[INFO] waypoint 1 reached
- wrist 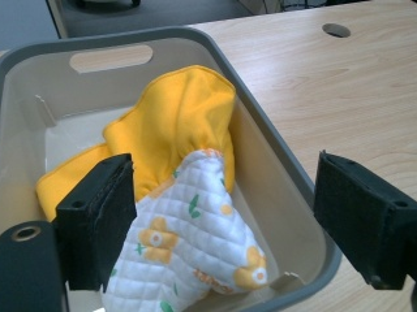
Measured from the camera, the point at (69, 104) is three hundred three millimetres away.
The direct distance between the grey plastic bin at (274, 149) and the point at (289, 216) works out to forty-nine millimetres.
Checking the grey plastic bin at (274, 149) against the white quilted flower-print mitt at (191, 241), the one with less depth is the white quilted flower-print mitt.
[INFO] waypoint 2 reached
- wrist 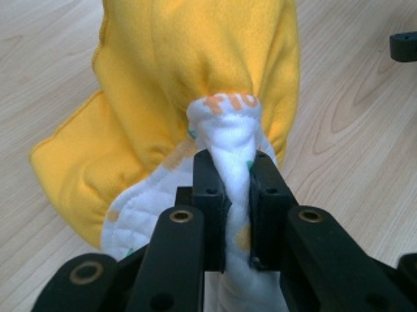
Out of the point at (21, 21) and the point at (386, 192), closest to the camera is the point at (386, 192).
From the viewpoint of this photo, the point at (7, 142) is two hundred eighteen millimetres away.
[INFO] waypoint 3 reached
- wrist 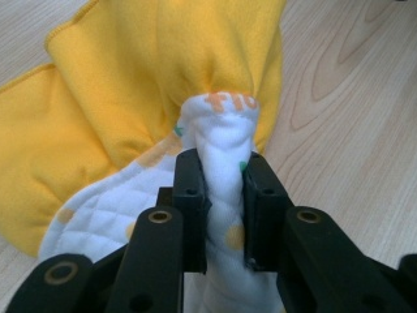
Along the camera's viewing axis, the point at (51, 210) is one hundred thirteen millimetres out.
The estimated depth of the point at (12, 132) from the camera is one hundred twenty-five millimetres.
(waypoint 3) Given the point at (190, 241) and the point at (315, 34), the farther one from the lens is the point at (315, 34).
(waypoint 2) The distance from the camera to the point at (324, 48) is two hundred eighty-two millimetres.
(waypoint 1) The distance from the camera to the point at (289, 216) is one hundred ninety-nine millimetres.
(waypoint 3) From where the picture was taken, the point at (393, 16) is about two hundred thirty millimetres away.
